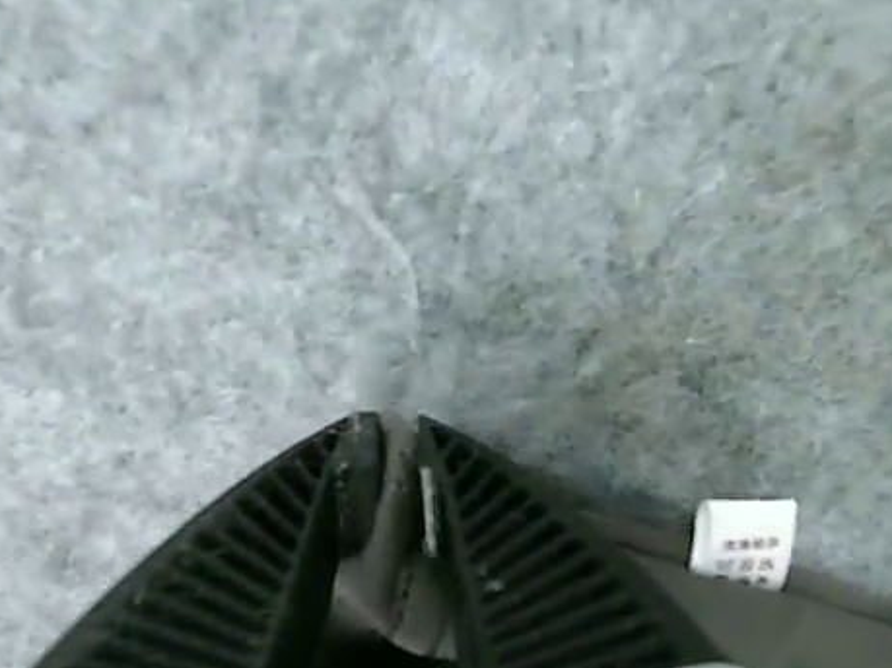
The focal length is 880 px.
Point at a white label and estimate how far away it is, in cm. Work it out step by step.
Pixel: (741, 544)
Edges: (690, 544), (793, 544)
Size in the image = 793 - 690 = 103 px
Actual size ≈ 1.6 cm
Distance = focal length * actual size / size in the image = 880 * 1.6 / 103 = 13.7 cm
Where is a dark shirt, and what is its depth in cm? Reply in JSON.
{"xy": [877, 661], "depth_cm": 14.3}
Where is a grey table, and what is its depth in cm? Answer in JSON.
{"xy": [412, 76], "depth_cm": 11.1}
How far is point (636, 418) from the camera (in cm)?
13.0
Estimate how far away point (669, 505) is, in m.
0.136
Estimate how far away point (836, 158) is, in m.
0.117
